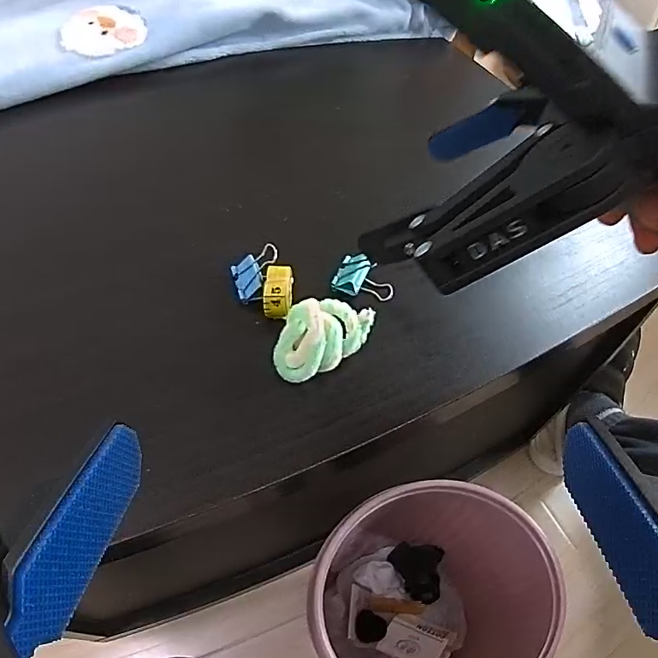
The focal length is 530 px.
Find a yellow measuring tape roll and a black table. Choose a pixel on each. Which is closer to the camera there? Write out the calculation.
Yellow measuring tape roll: at (275, 290), depth ≈ 27.5 cm
Black table: at (73, 183), depth ≈ 32.8 cm
Depths: 27.5 < 32.8
Closer: yellow measuring tape roll
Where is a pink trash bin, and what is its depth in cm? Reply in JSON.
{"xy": [436, 602], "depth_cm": 50.4}
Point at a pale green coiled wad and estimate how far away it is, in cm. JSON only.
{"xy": [318, 339], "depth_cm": 24.2}
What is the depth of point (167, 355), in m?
0.258
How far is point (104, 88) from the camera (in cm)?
41.0
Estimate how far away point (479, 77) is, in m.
0.527
